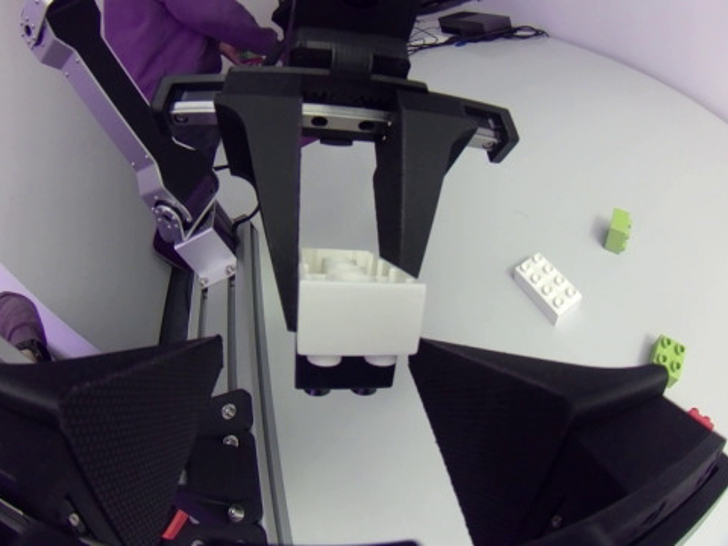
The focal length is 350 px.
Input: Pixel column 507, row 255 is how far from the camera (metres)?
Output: Pixel column 507, row 255 sits about 0.330 m away.
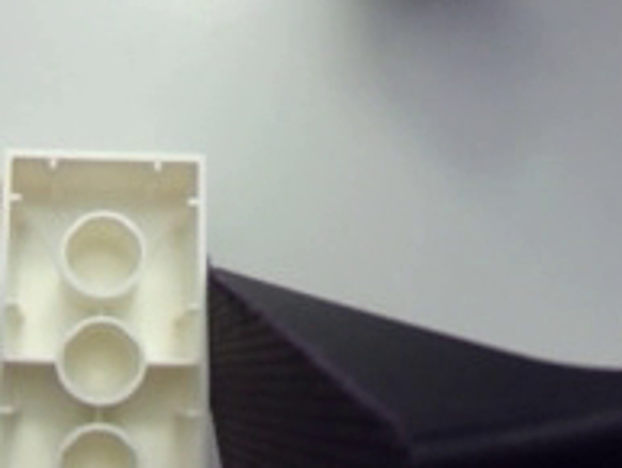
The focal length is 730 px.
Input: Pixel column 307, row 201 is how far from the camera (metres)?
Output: Pixel column 307, row 201 sits about 0.140 m away.
